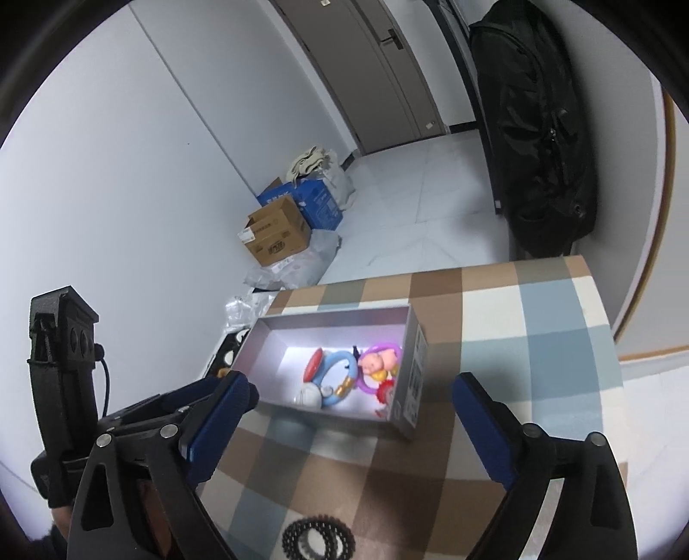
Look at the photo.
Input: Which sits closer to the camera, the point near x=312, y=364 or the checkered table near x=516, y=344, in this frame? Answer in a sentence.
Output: The nearer one is the checkered table.
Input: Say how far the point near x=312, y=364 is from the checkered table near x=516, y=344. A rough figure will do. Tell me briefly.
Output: About 20 cm.
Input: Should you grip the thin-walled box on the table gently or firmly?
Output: Gently
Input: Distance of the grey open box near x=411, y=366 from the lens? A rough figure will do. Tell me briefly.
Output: Somewhere near 19 cm.
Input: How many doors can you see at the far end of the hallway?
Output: One
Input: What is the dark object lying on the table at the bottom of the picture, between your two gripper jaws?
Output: It is a beaded bracelet made of black beads.
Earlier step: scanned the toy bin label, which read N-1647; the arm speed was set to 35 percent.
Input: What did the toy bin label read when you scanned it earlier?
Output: The toy bin label read N-1647.
